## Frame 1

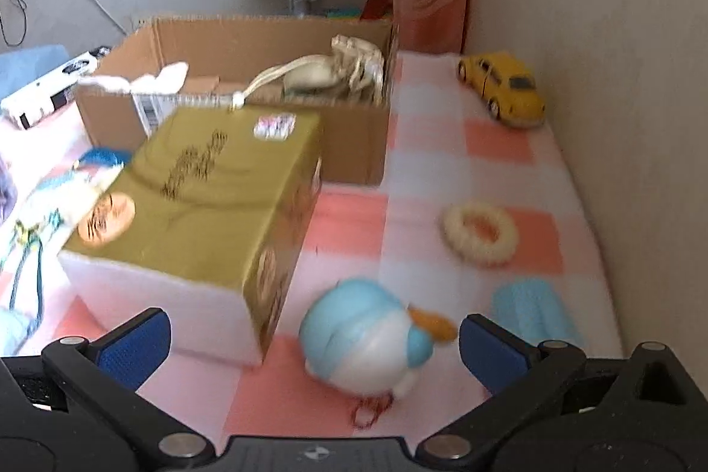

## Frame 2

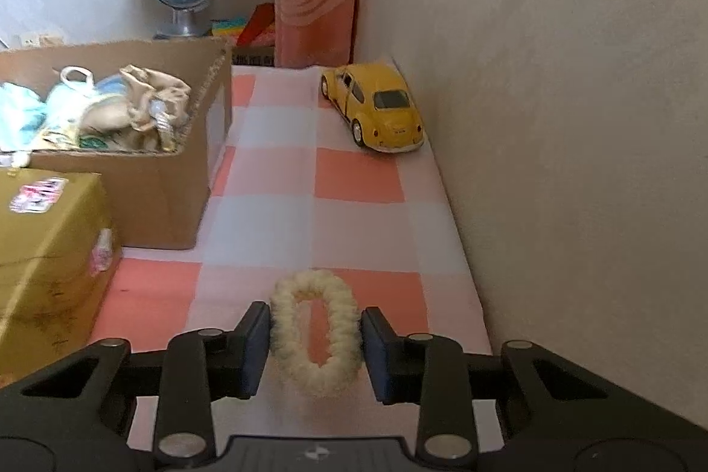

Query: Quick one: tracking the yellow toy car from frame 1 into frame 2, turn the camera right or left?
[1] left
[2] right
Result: 1
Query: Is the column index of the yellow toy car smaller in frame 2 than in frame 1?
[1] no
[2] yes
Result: 2
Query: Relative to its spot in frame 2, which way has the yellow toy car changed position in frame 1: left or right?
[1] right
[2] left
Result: 1
